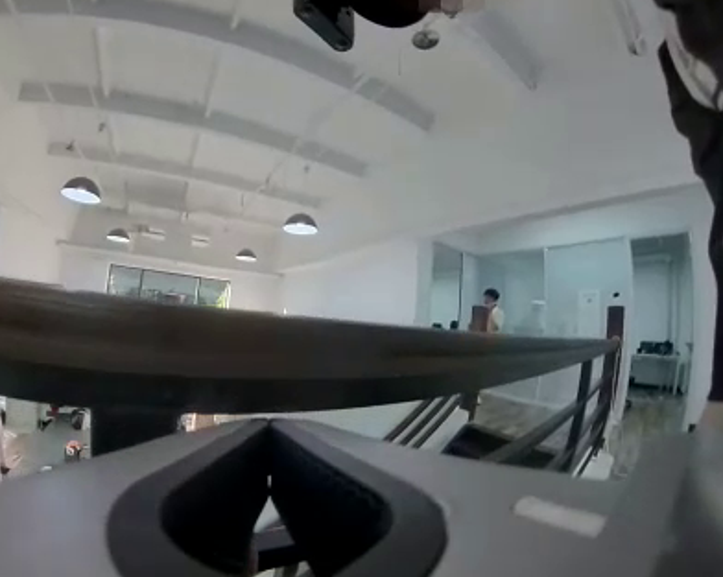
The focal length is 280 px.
Pixel (262, 227) is at a depth of 17 feet.
The scene depth at pixel (273, 43) is 6 feet.
From the lens, pixel (303, 155) is about 10 feet away.
The estimated depth of pixel (393, 205) from the camera is 11 feet.
Seen from the camera, pixel (312, 148) lies at a depth of 10 feet.
The distance between the lens and pixel (489, 179) is 8 feet.
The distance separating pixel (393, 205) and pixel (273, 43) is roughly 7 feet.
